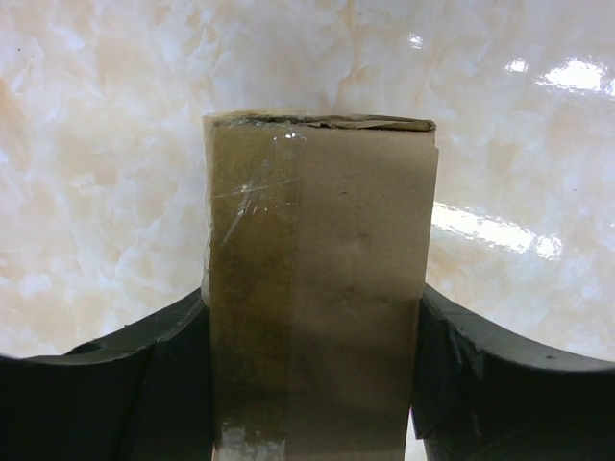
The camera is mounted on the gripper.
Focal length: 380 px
Query: Could you estimate how far the express box at (356,287) is from the fingertips of the gripper in meters?
Result: The express box at (356,287) is 0.047 m away.
